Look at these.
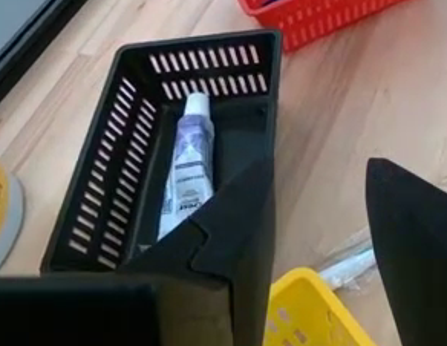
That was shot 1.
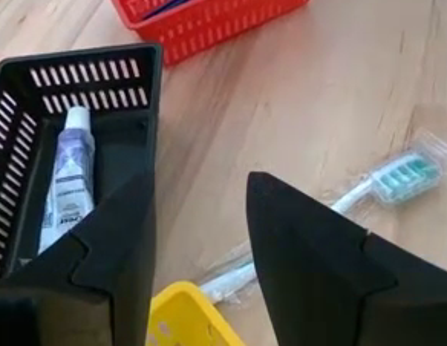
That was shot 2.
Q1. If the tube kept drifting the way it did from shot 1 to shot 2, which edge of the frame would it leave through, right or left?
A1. left

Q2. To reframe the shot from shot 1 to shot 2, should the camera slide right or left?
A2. right

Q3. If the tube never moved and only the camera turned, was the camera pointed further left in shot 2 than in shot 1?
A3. no

